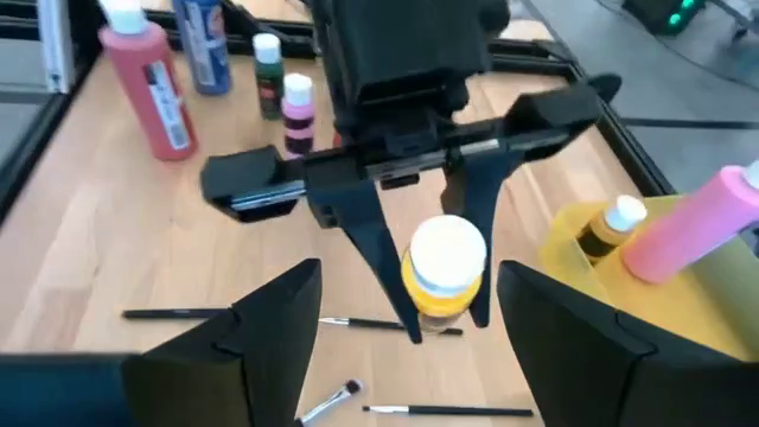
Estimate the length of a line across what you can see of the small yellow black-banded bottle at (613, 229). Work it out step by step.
True span ≈ 3.3 cm
Edges: (600, 213), (623, 241)
Span in the image = √((623 − 600)² + (241 − 213)²) = 36 px
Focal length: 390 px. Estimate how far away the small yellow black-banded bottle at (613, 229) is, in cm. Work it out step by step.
Depth = focal length × true span ÷ span in the image = 390 × 3.3 ÷ 36 = 35.8 cm
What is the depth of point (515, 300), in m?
0.095
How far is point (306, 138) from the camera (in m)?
0.427
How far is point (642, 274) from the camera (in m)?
0.412
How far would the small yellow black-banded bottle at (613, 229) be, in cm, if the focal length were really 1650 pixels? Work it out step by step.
Depth = focal length × true span ÷ span in the image = 1650 × 3.3 ÷ 36 = 151.2 cm
